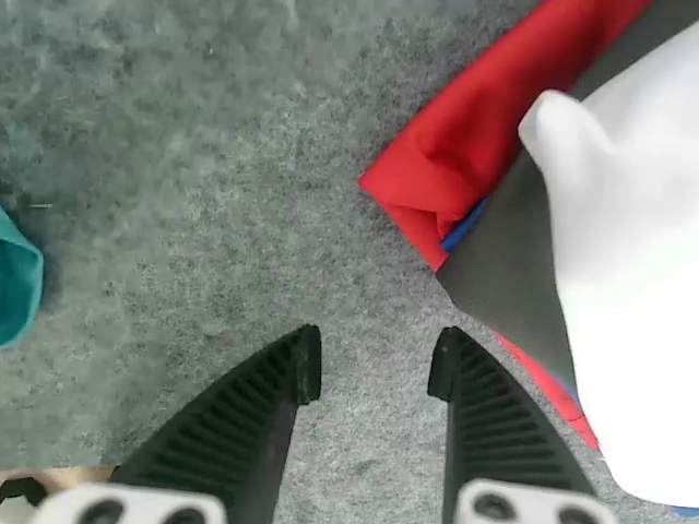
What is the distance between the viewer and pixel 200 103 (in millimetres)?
182

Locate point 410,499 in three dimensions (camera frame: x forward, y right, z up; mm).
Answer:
(252, 25, -121)

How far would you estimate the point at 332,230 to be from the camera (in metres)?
0.20

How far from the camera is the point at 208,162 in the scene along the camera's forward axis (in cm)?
18.9

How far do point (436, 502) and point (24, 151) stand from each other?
243 mm

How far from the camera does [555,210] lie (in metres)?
0.12

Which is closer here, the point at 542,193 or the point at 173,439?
the point at 173,439

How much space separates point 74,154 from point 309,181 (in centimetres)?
8.8

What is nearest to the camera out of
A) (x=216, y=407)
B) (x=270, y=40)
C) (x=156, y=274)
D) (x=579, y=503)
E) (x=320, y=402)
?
(x=579, y=503)

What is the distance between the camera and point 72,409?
0.722 ft

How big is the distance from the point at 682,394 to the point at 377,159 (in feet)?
0.39

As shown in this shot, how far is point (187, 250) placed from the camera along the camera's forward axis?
0.656 ft

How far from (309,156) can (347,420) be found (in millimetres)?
124

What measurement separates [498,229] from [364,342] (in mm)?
90

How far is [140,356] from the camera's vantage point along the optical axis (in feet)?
0.70

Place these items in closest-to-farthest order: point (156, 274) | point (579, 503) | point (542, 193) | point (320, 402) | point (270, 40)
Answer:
point (579, 503)
point (542, 193)
point (270, 40)
point (156, 274)
point (320, 402)

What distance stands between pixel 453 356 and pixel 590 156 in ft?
0.19

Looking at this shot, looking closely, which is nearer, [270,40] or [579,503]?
[579,503]

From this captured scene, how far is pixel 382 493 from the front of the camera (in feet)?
0.82

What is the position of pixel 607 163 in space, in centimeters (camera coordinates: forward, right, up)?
(11.3, 5.7, 2.3)

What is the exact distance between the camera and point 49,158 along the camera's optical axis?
0.18 m

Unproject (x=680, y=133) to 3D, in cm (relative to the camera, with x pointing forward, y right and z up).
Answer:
(10.7, 6.9, 2.8)

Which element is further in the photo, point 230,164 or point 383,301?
point 383,301
